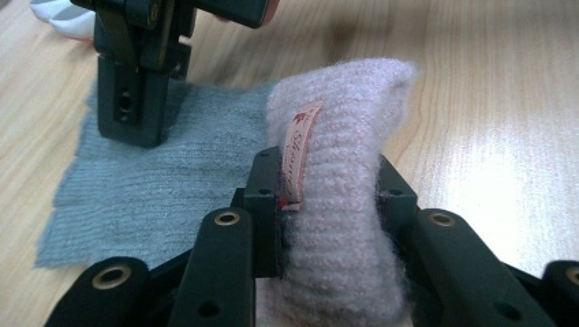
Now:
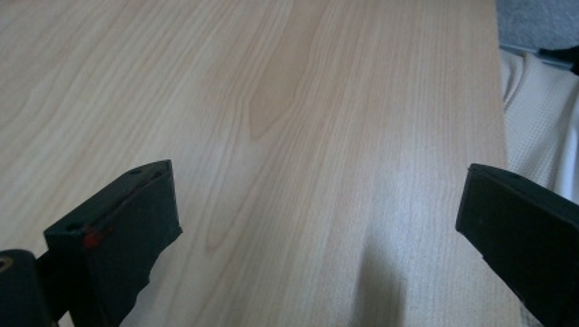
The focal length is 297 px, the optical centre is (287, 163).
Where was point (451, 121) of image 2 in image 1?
out of view
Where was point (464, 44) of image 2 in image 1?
out of view
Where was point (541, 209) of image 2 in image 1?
on the gripper
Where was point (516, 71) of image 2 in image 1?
out of view
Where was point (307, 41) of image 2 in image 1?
[419, 40]
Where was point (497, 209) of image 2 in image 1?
on the gripper
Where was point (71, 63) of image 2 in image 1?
hidden
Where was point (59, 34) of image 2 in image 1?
hidden
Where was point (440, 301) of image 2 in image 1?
out of view
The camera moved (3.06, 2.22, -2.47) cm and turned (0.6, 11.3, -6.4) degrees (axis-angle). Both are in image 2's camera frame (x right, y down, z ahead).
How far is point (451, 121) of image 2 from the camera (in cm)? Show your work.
Same point in image 1: out of view, so can't triangulate
Estimated depth ~ 15.8 cm
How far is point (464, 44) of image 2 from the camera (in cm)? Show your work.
Same point in image 1: out of view, so can't triangulate
Estimated depth ~ 19.0 cm
